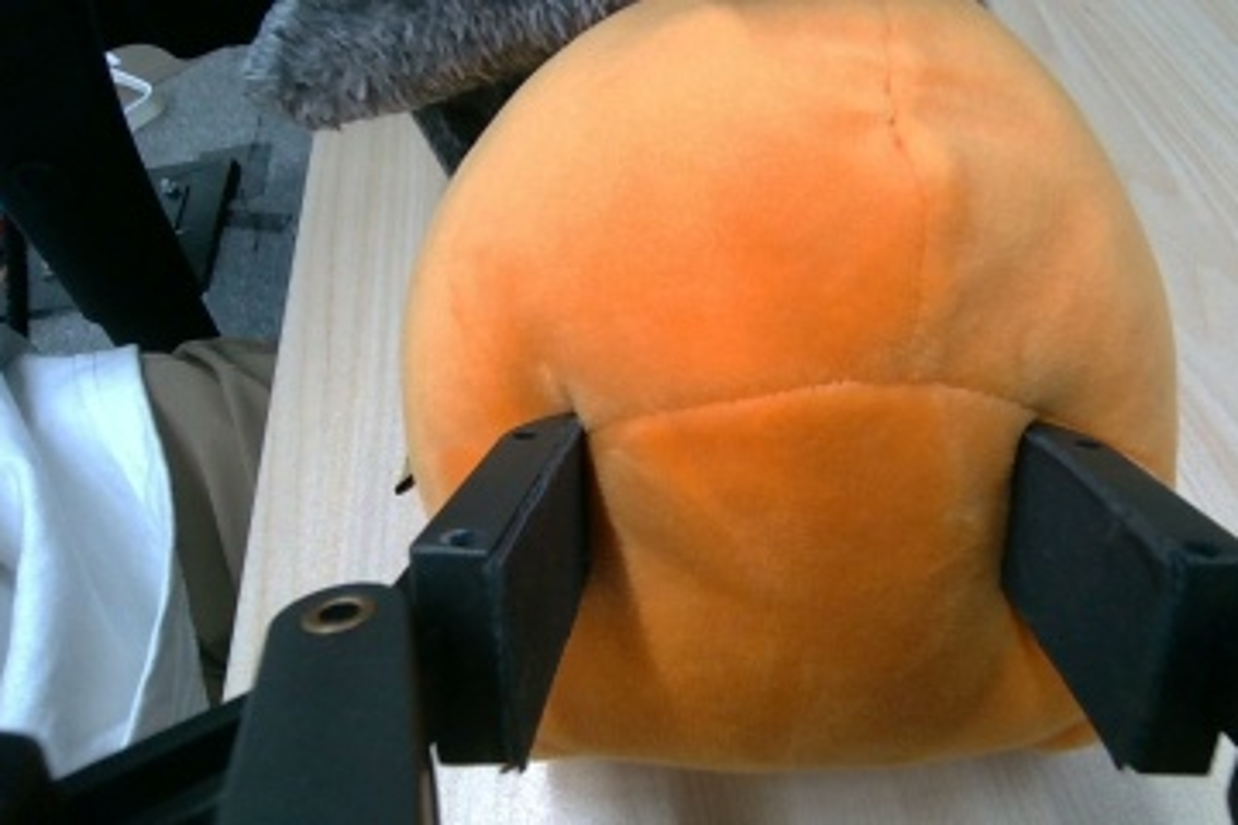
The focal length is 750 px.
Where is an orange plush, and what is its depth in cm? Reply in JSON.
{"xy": [785, 256], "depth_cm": 8.1}
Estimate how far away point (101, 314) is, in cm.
43.0
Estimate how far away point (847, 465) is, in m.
0.083
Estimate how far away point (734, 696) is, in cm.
9.2
